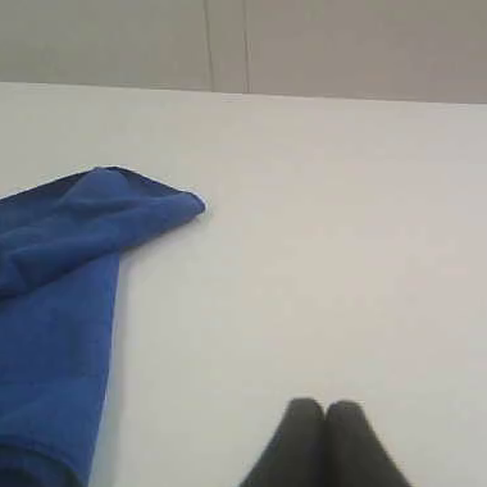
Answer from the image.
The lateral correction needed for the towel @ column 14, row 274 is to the left.
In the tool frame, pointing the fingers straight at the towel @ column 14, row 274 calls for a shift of 184 mm left and 60 mm down.
